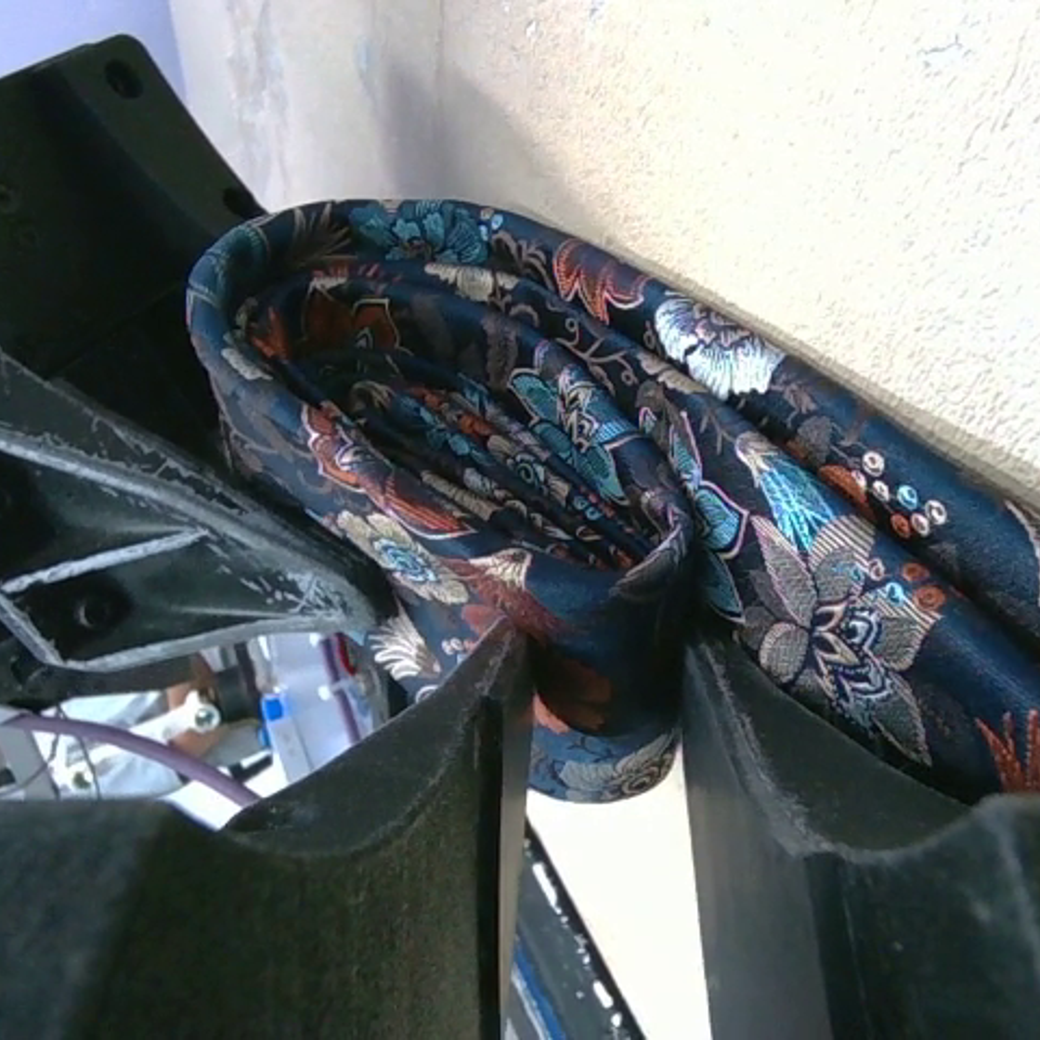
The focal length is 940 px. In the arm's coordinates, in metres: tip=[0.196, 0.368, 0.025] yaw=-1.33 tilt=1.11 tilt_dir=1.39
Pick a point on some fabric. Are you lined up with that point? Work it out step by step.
Fabric: pixel (603, 477)
Going straight down, the gripper lands at: (695, 603)
Error right in the picture ≈ -0.004 m
Error up in the picture ≈ 0.025 m
Picture right, in the arm's axes = (cos(yaw), sin(yaw)) = (cos(-1.33), sin(-1.33)) = (0.238, -0.971)
Picture up, in the arm's axes = (-sin(yaw), cos(yaw)) = (0.971, 0.238)
Move = error right × picture right + error up × picture up = -0.004 × (0.238, -0.971) + 0.025 × (0.971, 0.238) = (0.023, 0.010) m
Goal = tip + move = (0.196, 0.368) + (0.023, 0.010) = (0.219, 0.378) m
Length of the move = √(0.023² + 0.010²) = 0.025 m
Lined up (within 0.02 m)? 0.025 ≥ 0.02, so no
